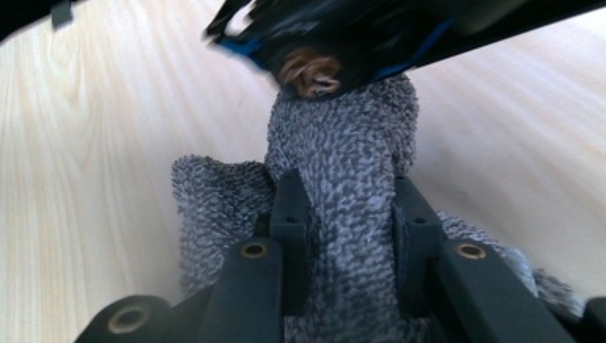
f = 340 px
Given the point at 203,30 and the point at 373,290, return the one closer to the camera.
the point at 373,290
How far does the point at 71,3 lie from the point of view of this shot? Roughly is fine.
approx. 358mm
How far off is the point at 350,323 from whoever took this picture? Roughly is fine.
approx. 70mm
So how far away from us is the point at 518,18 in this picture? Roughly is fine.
approx. 63mm
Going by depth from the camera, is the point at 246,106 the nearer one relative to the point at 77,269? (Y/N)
N
